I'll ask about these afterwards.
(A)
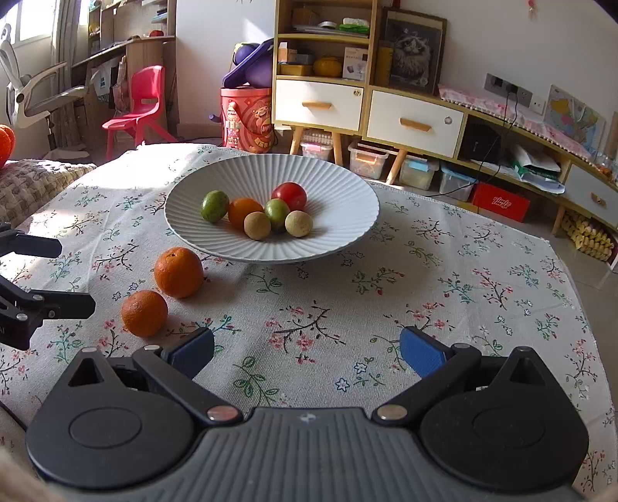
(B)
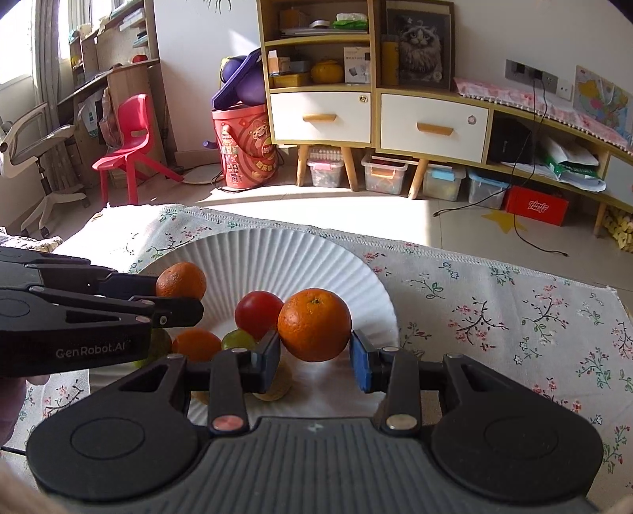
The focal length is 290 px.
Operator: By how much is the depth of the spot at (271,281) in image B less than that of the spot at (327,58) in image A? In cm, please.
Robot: 77.8 centimeters.
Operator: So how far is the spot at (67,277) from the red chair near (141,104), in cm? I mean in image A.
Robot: Roughly 149.3 centimeters.
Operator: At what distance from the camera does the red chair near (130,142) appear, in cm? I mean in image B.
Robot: Roughly 119.3 centimeters.
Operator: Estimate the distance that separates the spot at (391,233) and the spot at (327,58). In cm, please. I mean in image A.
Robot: Roughly 110.0 centimeters.
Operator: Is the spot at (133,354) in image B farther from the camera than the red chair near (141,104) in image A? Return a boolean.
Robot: False
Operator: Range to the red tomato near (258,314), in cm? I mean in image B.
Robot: Roughly 19.3 centimeters.
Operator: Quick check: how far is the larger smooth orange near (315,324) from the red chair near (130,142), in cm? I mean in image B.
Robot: Roughly 157.3 centimeters.
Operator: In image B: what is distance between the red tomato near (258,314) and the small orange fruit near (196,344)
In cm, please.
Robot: Roughly 4.7 centimeters.
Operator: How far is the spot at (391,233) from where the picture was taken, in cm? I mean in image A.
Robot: Roughly 31.6 centimeters.
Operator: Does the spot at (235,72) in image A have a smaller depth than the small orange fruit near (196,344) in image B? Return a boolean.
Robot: False
